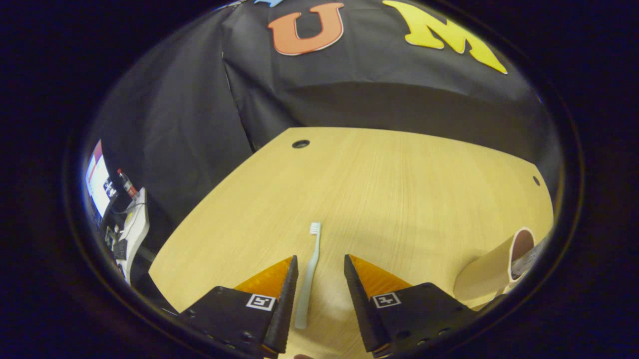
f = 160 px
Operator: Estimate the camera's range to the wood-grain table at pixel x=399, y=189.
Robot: 26 centimetres
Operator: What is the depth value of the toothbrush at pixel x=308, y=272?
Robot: 17 centimetres
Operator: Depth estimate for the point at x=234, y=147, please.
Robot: 66 centimetres
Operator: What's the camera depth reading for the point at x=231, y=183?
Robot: 36 centimetres
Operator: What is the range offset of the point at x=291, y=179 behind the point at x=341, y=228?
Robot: 11 centimetres
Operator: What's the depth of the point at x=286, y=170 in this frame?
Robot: 36 centimetres
